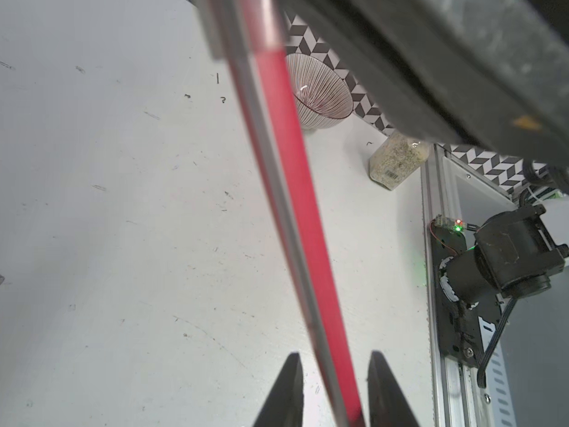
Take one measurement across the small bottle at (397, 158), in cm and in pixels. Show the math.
True size ≈ 5.9 cm
Edge pixels: (382, 144), (412, 172)
Size in pixels = √((412 − 382)² + (172 − 144)²) = 41 px
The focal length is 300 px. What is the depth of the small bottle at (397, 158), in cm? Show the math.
Depth = focal length × true size ÷ size in pixels = 300 × 5.9 ÷ 41 = 43.2 cm
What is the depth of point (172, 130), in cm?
33.9
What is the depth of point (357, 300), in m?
0.35
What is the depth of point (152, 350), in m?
0.23
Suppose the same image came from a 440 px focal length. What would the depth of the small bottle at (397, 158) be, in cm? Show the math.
Depth = focal length × true size ÷ size in pixels = 440 × 5.9 ÷ 41 = 63.3 cm
